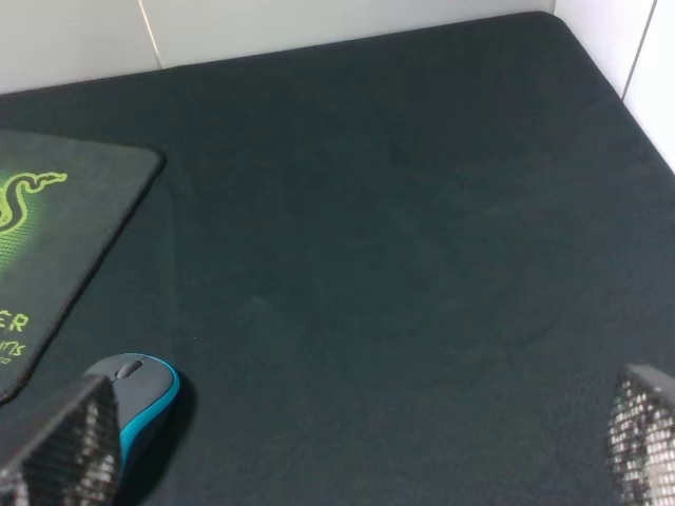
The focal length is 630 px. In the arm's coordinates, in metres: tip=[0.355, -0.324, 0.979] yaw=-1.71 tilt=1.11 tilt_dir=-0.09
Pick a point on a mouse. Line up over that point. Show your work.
Mouse: pixel (141, 394)
Spot straight below the gripper: below the picture
Gap right in the picture ≈ -0.140 m
Gap up in the picture ≈ 0.131 m
Picture right, in the arm's axes = (cos(yaw), sin(yaw)) = (cos(-1.71), sin(-1.71)) = (-0.139, -0.990)
Picture up, in the arm's axes = (-sin(yaw), cos(yaw)) = (0.990, -0.139)
Move = gap right × picture right + gap up × picture up = -0.140 × (-0.139, -0.990) + 0.131 × (0.990, -0.139) = (0.149, 0.120) m
Target = tip + move = (0.355, -0.324) + (0.149, 0.120) = (0.504, -0.204) m
Length of the move = √(0.149² + 0.120²) = 0.191 m
Lined up already (within 0.02 m)? 0.191 ≥ 0.02, so no
